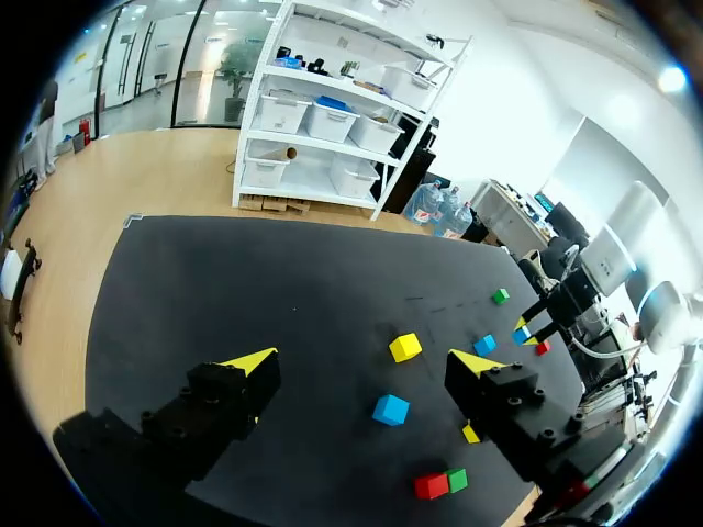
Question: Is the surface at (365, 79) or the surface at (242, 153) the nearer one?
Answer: That's the surface at (242, 153).

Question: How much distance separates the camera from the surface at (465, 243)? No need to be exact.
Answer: Somewhere near 2ft.

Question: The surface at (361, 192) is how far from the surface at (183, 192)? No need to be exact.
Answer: approx 4ft

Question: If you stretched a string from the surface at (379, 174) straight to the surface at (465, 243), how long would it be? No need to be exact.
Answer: approx 4ft

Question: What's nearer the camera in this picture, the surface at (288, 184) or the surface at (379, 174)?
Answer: It's the surface at (288, 184).

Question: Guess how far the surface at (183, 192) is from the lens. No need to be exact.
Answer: Somewhere near 4ft.

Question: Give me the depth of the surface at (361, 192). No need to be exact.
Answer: I'd estimate 6ft.

